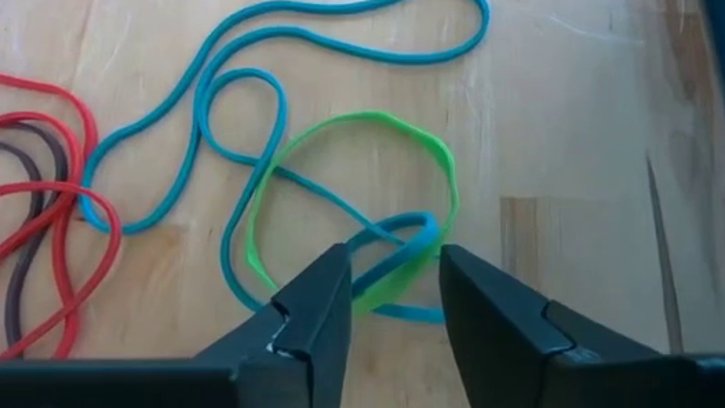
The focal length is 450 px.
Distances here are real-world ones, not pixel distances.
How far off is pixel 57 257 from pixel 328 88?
90mm

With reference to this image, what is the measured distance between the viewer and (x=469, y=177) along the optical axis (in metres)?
0.129

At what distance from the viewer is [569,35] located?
0.460 ft

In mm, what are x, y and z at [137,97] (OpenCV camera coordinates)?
(-69, -33, 136)

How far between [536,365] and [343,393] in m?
0.065

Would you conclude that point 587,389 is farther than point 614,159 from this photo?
No

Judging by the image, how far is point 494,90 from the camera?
136 mm

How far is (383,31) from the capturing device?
0.141 meters

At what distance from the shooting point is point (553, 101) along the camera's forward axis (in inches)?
5.30

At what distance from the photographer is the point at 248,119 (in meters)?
0.134

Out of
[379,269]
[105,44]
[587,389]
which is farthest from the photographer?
[105,44]

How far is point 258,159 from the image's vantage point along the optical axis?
130 mm

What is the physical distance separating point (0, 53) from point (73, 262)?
0.245ft

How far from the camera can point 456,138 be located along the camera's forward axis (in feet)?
0.433

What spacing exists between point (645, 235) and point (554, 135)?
37 millimetres

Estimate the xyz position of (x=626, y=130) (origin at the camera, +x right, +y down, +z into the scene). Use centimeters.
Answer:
(7.9, -2.2, 13.2)

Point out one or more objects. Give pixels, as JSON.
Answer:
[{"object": "crossing blue band", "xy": [324, 22]}, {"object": "green band", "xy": [337, 139]}]

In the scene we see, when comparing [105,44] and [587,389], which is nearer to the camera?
[587,389]
